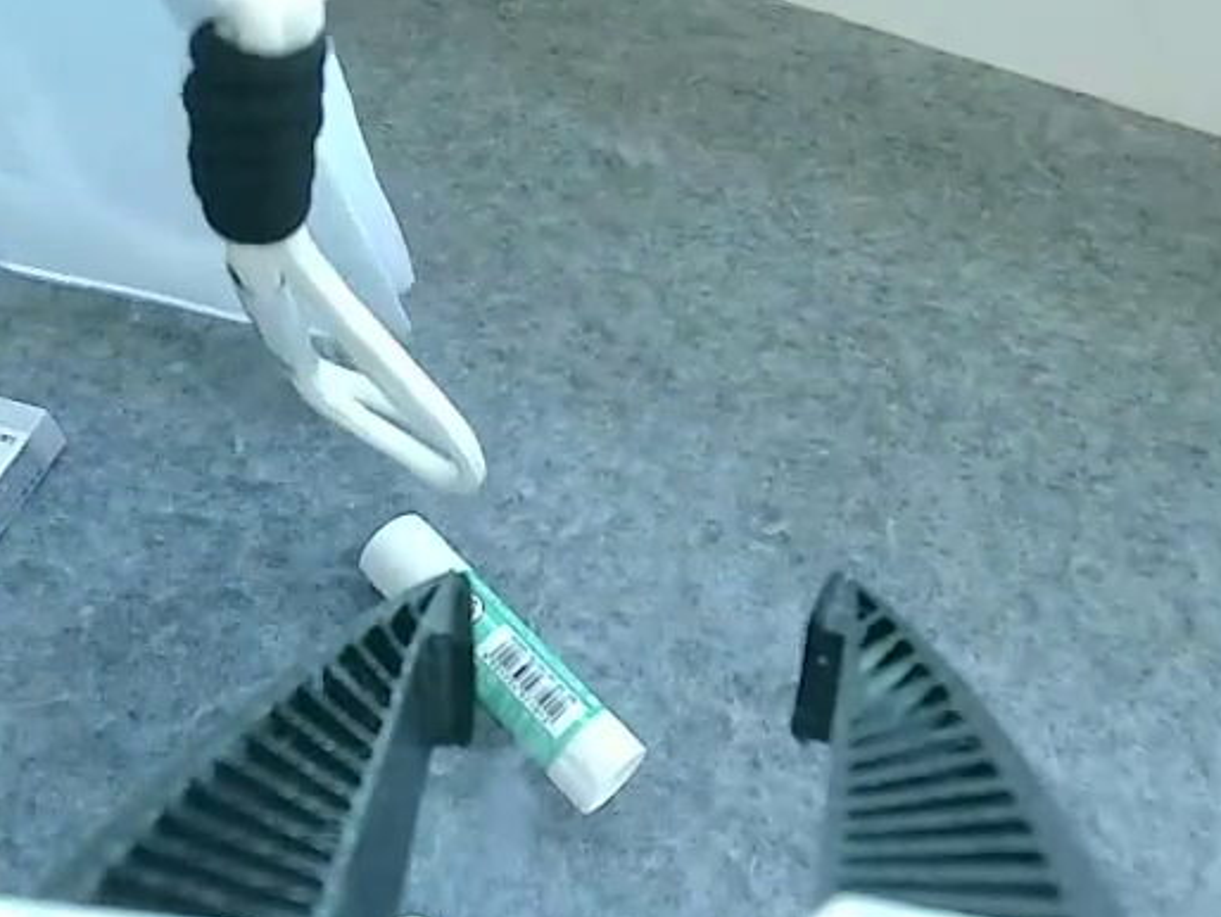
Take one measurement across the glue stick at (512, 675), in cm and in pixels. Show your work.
Real size ≈ 8.3 cm
Endpoints: (375, 533), (621, 788)
Size in pixels = √((621 − 375)² + (788 − 533)²) = 354 px
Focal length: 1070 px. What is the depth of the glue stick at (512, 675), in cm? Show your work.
Distance = focal length × real size / size in pixels = 1070 × 8.3 / 354 = 25.1 cm
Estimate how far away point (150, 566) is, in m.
0.27
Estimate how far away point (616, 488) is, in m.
0.30
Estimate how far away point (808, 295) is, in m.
0.35
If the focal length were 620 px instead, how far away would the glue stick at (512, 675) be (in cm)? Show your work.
Distance = focal length × real size / size in pixels = 620 × 8.3 / 354 = 14.5 cm
